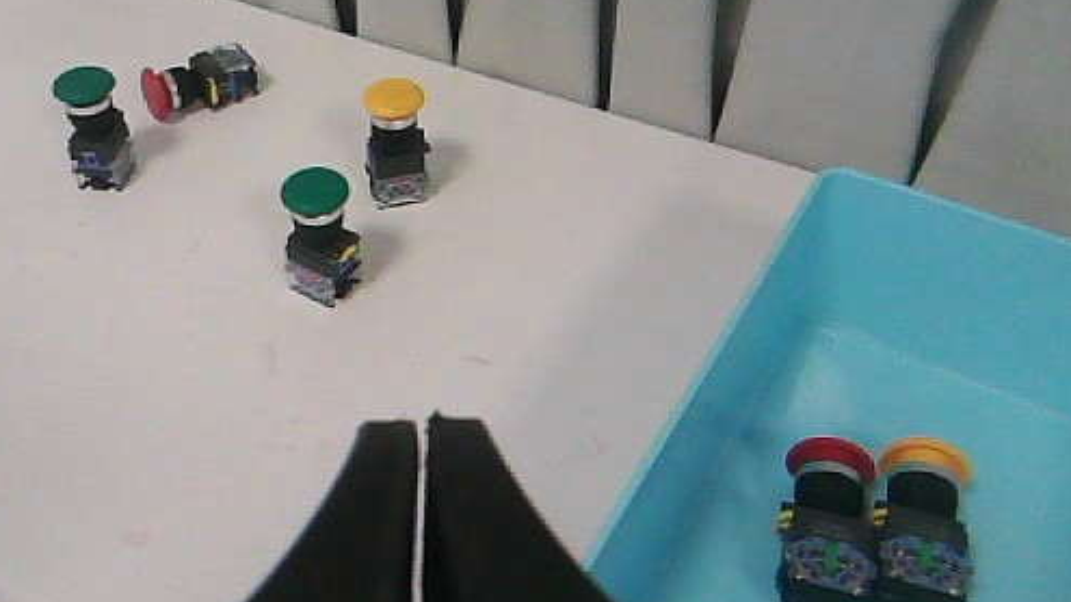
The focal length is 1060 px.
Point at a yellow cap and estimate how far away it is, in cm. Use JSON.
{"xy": [392, 100], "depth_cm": 65.5}
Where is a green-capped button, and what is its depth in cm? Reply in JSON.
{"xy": [316, 189], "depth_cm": 59.6}
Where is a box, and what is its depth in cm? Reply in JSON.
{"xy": [907, 312], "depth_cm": 56.2}
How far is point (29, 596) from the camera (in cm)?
49.9
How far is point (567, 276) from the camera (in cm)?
64.7
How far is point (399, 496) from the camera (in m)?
0.093
